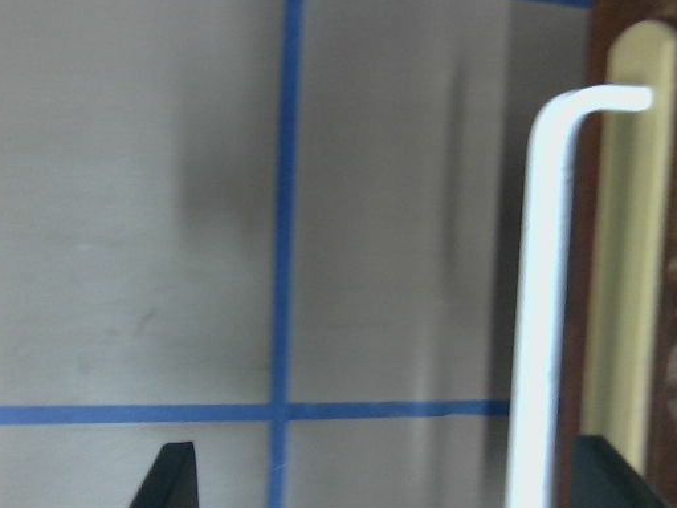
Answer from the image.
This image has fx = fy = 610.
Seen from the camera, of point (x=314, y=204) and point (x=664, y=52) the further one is point (x=314, y=204).
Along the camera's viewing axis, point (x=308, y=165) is thirty-two centimetres out.
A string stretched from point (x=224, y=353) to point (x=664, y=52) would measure twenty-four centimetres.
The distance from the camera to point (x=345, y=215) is thirty-three centimetres.
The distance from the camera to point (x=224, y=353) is thirty-three centimetres.
